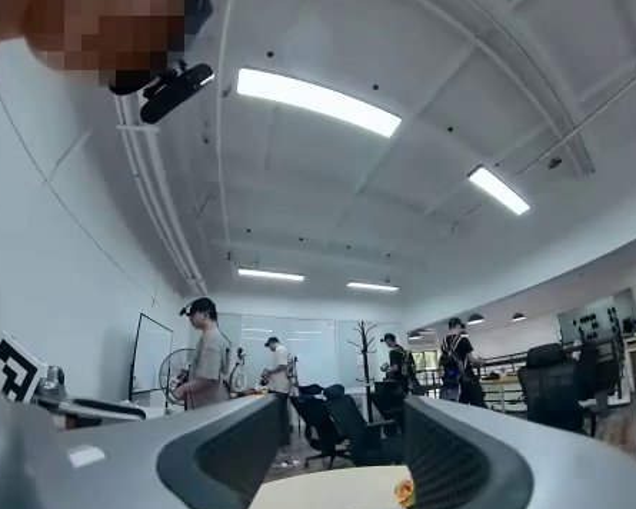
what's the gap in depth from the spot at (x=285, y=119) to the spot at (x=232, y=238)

189 cm.

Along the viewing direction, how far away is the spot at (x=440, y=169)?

283 cm.

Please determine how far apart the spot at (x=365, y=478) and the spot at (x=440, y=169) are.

351 cm.

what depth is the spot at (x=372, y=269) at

538 cm.

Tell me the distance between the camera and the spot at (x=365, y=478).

53 cm.

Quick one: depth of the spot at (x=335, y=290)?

544 cm.

